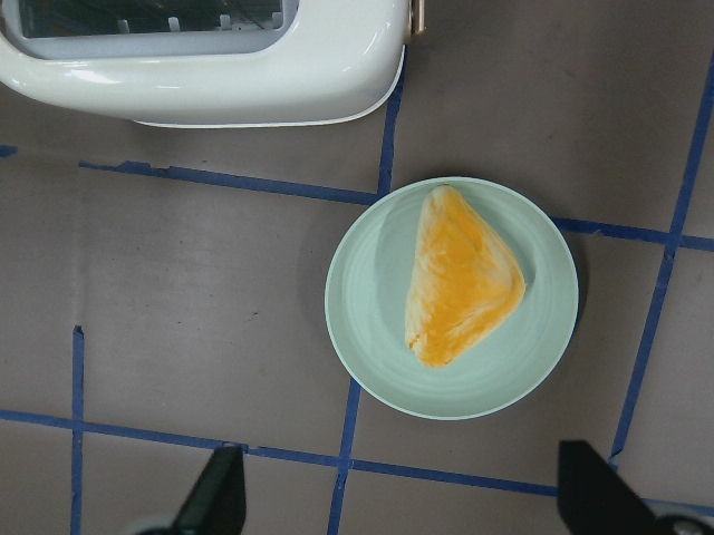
(1) please estimate depth for the toaster @ <224, 77>
[cm]
Solution: The toaster @ <224, 77> lies at roughly 24.8 centimeters from the camera.
(2) how far away is pixel <117, 244> from the camera in this shot
[cm]
Solution: Relative to the camera, pixel <117, 244> sits at a depth of 43.0 centimeters.
(3) Given pixel <158, 278> and pixel <204, 517>, return the one closer to the camera.
Solution: Of pixel <158, 278> and pixel <204, 517>, the one in front from the camera's view is pixel <204, 517>.
(4) Give the 3D distance separating pixel <162, 326> and the toaster @ <224, 77>. [cm]
Solution: The distance from pixel <162, 326> to the toaster @ <224, 77> is 26.5 centimeters.
(5) What is the depth value of pixel <162, 326> in cm?
Solution: Pixel <162, 326> has a depth from the camera of 44.3 centimeters.
